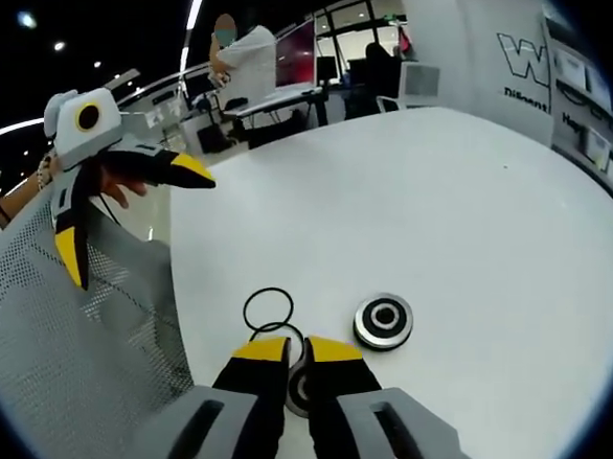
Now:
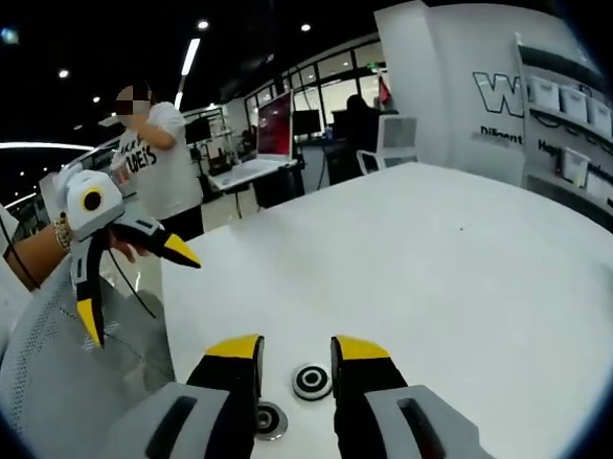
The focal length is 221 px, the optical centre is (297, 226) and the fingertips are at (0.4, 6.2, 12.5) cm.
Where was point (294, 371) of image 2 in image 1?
[355, 309]
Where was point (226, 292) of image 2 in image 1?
[245, 217]
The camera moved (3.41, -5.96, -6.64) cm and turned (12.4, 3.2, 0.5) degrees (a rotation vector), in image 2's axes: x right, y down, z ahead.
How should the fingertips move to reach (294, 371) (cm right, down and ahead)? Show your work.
Match in image 1: (355, 309)
Lens distortion: large, but it has little effect on this depth
Without the rotation = (355, 309) rotated by (-12.4, -3.2, -0.5) degrees = (349, 367)
Shift in x = 349 - 294 = 55 px
Pixels from centre = 349 - 297 = 52 px
Depth = (focal length * move right - pixels from centre * move ahead) / shift = (221 * 3.41 - 52 * (-6.64)) / 55 = (753.61 - (-345.28)) / 55 = 1098.89 / 55 = 20.0 cm
Right of the camera: about -0.3 cm
Down from the camera: about 15.5 cm
Offset = (right, down, depth) - fingertips = (-0.3, 15.5, 20.0) - (0.4, 6.2, 12.5) = (-0.7, 9.3, 7.5) cm
Would closing now pinch that exact spot? no
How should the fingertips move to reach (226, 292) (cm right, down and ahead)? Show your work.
Match in image 1: (245, 217)
Lens distortion: too large to triangulate
Depth: about 34.9 cm
Right of the camera: about -12.0 cm
Down from the camera: about 11.1 cm
Offset = (right, down, depth) - fingertips = (-12.0, 11.1, 34.9) - (0.4, 6.2, 12.5) = (-12.4, 4.9, 22.4) cm
Would closing now pinch that exact spot? no
